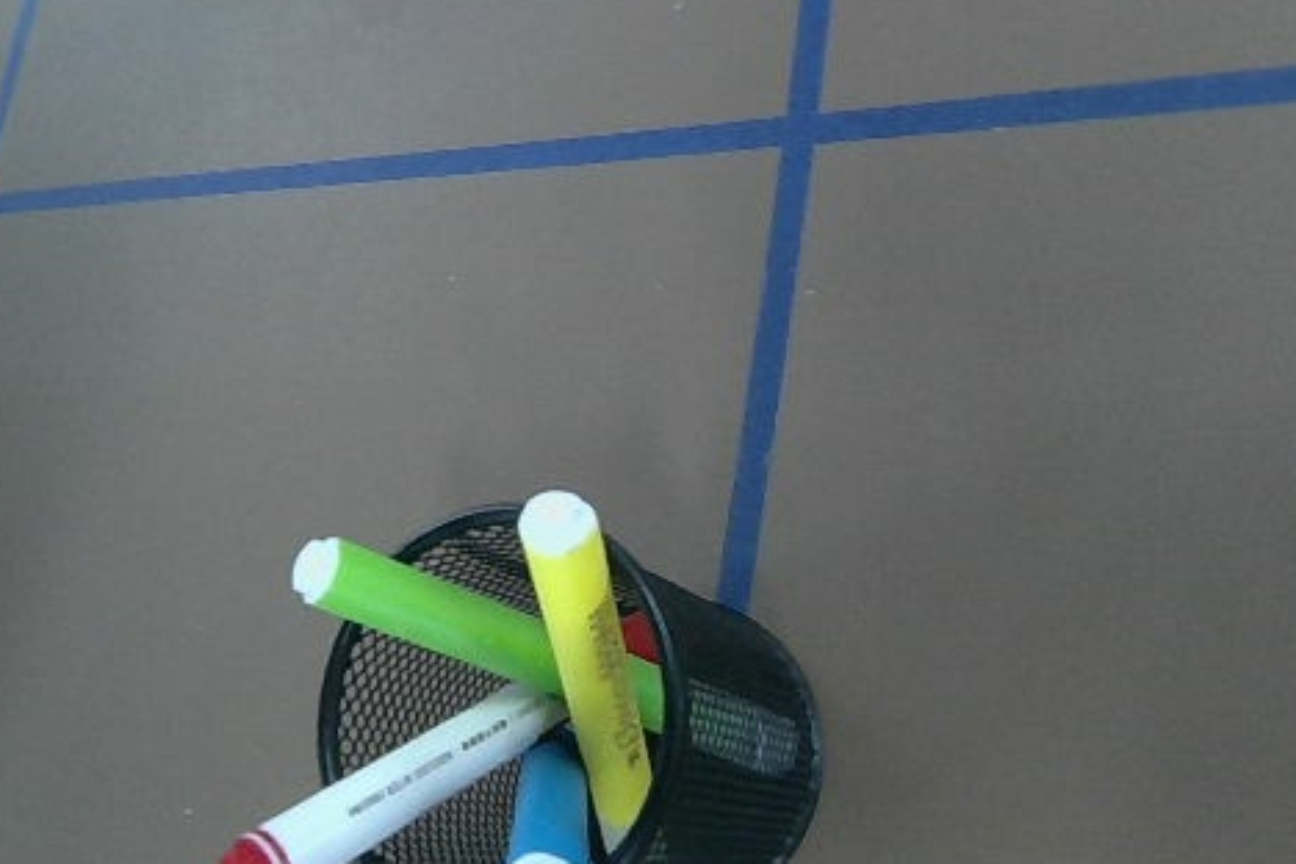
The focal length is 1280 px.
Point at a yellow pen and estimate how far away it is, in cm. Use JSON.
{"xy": [563, 533], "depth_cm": 23.3}
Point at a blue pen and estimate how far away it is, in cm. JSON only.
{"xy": [549, 837], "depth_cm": 23.1}
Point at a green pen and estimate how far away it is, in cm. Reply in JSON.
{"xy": [347, 580], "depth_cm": 24.7}
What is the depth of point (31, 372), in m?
0.509
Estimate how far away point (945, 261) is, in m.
0.363
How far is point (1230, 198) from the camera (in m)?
0.336
